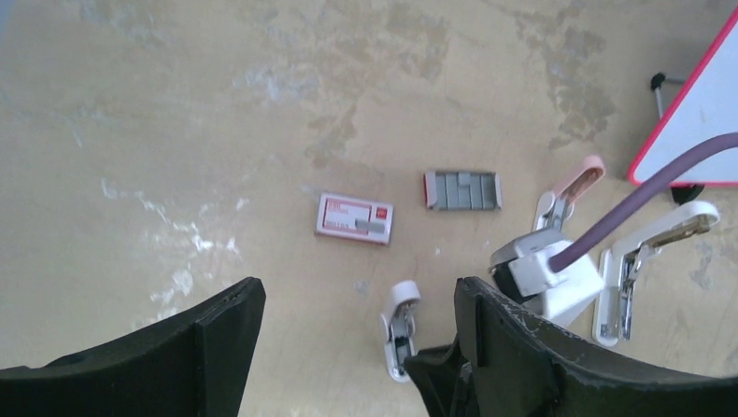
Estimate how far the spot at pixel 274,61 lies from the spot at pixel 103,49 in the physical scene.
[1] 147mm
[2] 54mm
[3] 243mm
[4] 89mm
[1]
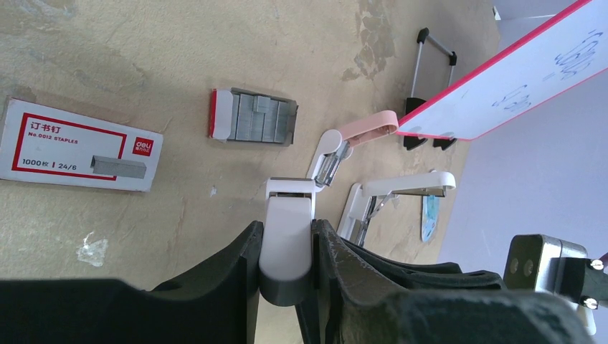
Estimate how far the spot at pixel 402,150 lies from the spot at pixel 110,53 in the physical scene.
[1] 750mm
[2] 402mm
[2]
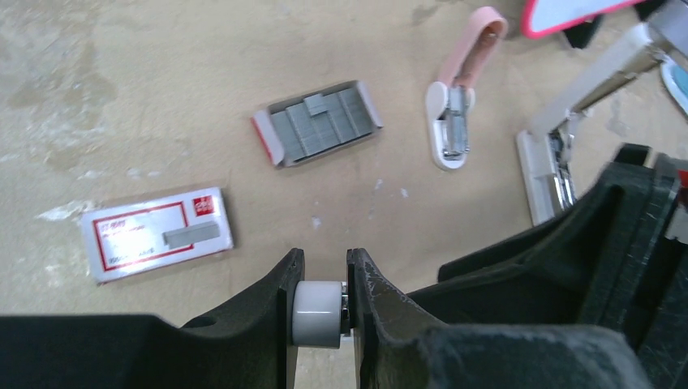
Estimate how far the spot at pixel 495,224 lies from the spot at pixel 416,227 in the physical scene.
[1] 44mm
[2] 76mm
[2]
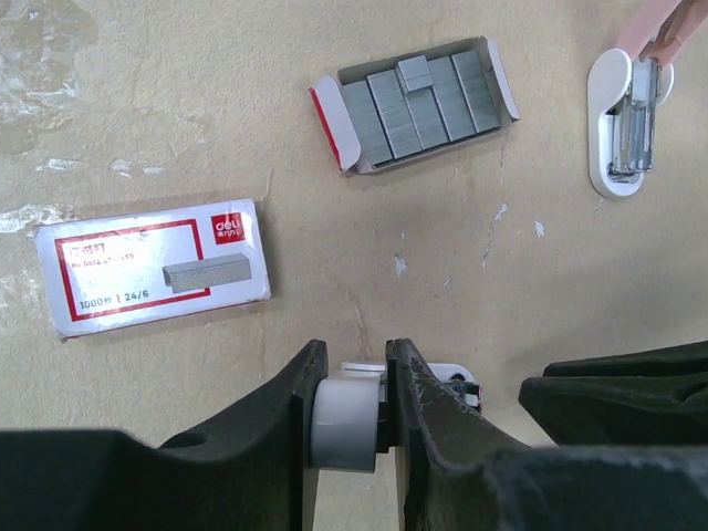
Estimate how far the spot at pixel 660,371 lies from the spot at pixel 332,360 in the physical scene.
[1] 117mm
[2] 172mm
[1]
